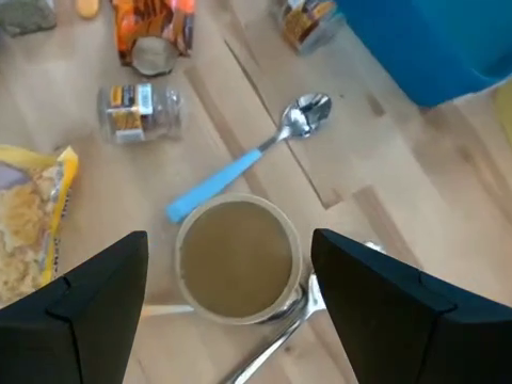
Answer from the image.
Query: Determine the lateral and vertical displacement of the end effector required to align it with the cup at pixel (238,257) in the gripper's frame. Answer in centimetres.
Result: The in-plane displacement from the gripper axis to the cup at pixel (238,257) amounts to 0.4 cm right and 2.8 cm down.
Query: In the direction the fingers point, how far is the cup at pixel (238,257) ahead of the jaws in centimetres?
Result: Moving straight along its axis, the tool tip reaches the level of the cup at pixel (238,257) after 4.1 cm.
